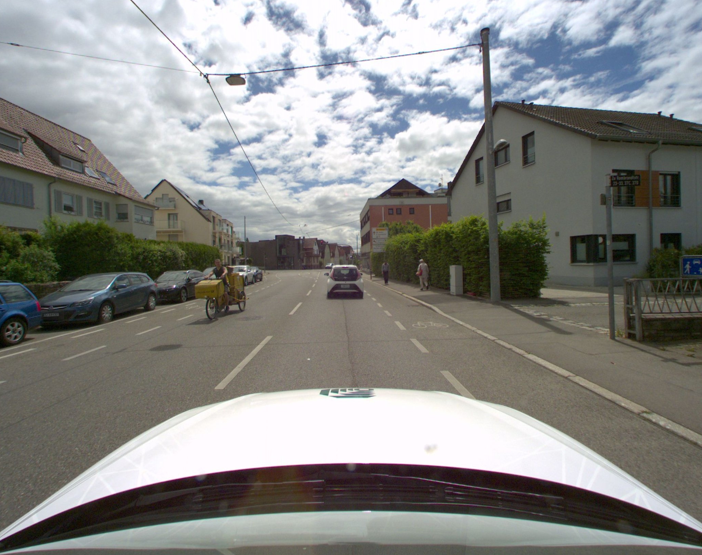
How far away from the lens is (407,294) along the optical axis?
15263 millimetres

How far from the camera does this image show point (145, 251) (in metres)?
18.2

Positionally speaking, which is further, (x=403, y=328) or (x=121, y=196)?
(x=121, y=196)

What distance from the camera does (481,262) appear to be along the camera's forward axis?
12.7 m

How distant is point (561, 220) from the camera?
53.7 feet

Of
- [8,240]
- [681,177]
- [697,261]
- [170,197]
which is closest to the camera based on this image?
[697,261]

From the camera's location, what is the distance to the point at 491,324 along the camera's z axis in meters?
7.99

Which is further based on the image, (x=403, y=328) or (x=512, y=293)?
(x=512, y=293)

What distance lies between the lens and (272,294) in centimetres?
1736

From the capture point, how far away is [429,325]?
8134 mm

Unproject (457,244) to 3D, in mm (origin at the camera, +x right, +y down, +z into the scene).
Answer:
(4460, -1391, 13991)

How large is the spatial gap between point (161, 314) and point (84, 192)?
20.5 meters

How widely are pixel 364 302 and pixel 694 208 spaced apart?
54.3 ft

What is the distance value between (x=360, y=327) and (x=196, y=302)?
10003 millimetres

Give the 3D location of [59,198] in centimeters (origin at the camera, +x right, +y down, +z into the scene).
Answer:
(-2030, -544, 2230)

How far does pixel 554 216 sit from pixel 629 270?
3.86 meters

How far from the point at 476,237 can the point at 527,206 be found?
327 inches

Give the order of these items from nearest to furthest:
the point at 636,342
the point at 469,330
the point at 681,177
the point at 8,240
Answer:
the point at 636,342 < the point at 469,330 < the point at 8,240 < the point at 681,177

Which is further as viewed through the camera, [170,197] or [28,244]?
[170,197]

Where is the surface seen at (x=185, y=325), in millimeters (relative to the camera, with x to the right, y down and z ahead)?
(-4434, 1247, 8812)

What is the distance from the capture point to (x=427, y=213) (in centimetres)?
4711

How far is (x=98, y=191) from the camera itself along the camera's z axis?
25620mm

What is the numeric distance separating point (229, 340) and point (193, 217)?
41904 mm
